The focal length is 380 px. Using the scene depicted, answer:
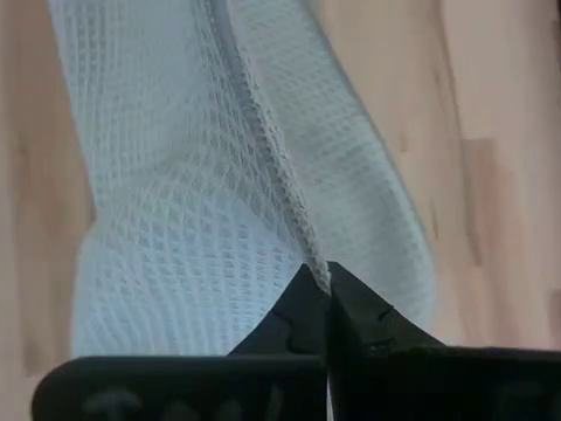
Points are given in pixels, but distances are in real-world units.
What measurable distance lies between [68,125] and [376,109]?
206mm

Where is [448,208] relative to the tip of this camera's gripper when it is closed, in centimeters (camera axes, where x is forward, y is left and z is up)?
(16.1, -11.0, 2.0)

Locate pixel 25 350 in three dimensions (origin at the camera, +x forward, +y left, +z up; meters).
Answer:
(0.227, 0.156, -0.085)

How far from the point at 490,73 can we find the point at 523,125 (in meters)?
0.046

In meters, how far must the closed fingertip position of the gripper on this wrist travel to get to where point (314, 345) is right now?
0.045

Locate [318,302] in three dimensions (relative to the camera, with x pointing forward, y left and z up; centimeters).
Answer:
(8.1, -0.8, -2.0)

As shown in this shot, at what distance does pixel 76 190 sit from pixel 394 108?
0.221 meters

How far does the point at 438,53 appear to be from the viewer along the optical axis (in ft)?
0.912

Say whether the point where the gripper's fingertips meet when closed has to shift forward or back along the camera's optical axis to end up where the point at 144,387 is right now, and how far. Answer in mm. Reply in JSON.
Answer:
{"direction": "back", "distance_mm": 73}

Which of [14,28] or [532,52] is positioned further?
[532,52]

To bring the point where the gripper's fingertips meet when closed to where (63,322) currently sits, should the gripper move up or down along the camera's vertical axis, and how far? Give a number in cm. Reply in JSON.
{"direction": "down", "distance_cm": 5.0}

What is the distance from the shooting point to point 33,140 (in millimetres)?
236

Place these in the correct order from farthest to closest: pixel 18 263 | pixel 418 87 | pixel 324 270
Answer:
pixel 418 87 → pixel 18 263 → pixel 324 270

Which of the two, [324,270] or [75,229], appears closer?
[324,270]

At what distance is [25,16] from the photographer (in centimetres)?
24.1

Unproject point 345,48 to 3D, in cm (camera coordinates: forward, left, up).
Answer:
(26.9, -4.6, 11.5)

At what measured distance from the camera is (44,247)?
233 mm

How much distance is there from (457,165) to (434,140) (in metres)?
0.025

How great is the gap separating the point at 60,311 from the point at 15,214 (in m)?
0.066

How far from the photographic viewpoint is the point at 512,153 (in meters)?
0.279

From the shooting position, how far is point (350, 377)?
0.070 meters

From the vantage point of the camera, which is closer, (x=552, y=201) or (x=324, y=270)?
(x=324, y=270)

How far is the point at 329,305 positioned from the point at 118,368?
5.4 centimetres

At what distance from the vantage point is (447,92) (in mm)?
276

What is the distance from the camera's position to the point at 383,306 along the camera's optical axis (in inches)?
3.04

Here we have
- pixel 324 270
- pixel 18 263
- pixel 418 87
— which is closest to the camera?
pixel 324 270

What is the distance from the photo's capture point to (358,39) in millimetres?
270
